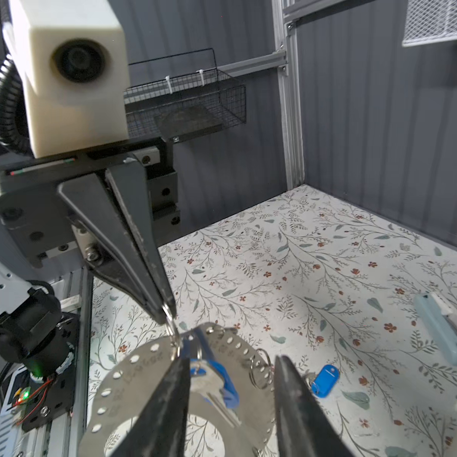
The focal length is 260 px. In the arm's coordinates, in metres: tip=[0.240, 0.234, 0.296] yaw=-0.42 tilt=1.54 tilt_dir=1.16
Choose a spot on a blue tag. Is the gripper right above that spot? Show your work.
Blue tag: pixel (230, 394)
Spot straight below the gripper: below the picture
Gap right in the picture ≈ -0.006 m
Gap up in the picture ≈ 0.011 m
Picture right, in the arm's axes = (cos(yaw), sin(yaw)) = (cos(-0.42), sin(-0.42)) = (0.913, -0.408)
Picture up, in the arm's axes = (-sin(yaw), cos(yaw)) = (0.408, 0.913)
Move = gap right × picture right + gap up × picture up = -0.006 × (0.913, -0.408) + 0.011 × (0.408, 0.913) = (-0.001, 0.012) m
Target = tip + move = (0.240, 0.234) + (-0.001, 0.012) = (0.239, 0.246) m
Length of the move = √((-0.001)² + 0.012²) = 0.012 m
Lined up (within 0.02 m)? 0.012 < 0.02, so yes
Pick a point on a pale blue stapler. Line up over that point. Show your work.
Pale blue stapler: pixel (449, 332)
Spot straight below the gripper: below the picture
Gap right in the picture ≈ 0.264 m
Gap up in the picture ≈ 0.178 m
Picture right, in the arm's axes = (cos(yaw), sin(yaw)) = (cos(-0.42), sin(-0.42)) = (0.913, -0.408)
Picture up, in the arm's axes = (-sin(yaw), cos(yaw)) = (0.408, 0.913)
Move = gap right × picture right + gap up × picture up = 0.264 × (0.913, -0.408) + 0.178 × (0.408, 0.913) = (0.314, 0.055) m
Target = tip + move = (0.240, 0.234) + (0.314, 0.055) = (0.554, 0.289) m
Length of the move = √(0.314² + 0.055²) = 0.319 m
Lined up to begin with (within 0.02 m)? 0.319 ≥ 0.02, so no
